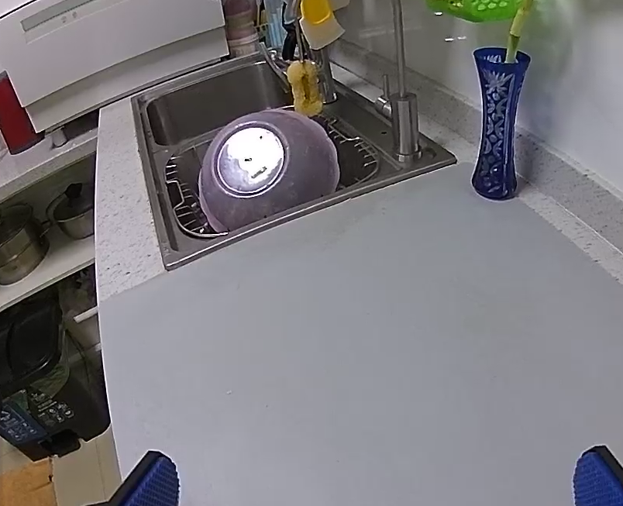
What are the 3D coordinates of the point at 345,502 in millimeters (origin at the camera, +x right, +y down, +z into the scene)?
(21, 175, 304)

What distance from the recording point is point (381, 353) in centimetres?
40.0

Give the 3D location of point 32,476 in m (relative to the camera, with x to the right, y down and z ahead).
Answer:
(-0.963, 0.688, 1.263)

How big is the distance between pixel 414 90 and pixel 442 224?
32.8 centimetres

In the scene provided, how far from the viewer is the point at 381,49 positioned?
81.5 cm

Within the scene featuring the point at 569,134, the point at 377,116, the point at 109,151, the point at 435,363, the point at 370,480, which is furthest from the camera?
the point at 109,151

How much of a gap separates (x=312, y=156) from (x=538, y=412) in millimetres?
433

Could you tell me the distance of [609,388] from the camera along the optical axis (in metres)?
0.326

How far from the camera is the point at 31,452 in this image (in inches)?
50.20

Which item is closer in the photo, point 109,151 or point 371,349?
point 371,349

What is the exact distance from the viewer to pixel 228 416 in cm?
37.7

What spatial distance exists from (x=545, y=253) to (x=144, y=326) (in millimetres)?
429

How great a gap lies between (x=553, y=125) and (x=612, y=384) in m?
0.309

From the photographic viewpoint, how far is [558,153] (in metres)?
0.494

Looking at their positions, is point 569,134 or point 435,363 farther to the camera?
point 569,134

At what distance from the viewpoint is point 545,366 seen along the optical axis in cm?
35.6

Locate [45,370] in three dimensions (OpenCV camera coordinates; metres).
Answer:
(-0.739, 0.290, 1.132)

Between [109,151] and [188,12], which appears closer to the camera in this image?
[109,151]

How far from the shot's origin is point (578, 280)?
42.1 cm

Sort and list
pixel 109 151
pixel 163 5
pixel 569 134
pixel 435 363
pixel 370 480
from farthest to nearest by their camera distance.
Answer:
pixel 163 5, pixel 109 151, pixel 569 134, pixel 435 363, pixel 370 480

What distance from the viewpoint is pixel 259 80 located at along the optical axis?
1.159 m

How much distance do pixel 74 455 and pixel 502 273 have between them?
143.6 centimetres

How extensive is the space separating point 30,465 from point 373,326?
1481 mm
